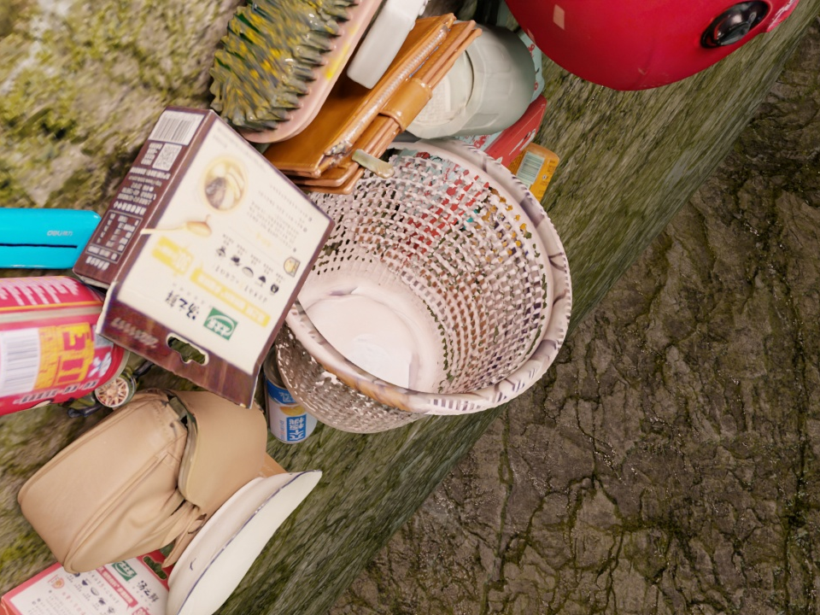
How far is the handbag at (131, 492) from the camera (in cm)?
59.7
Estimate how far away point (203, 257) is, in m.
0.402
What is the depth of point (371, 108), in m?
0.447
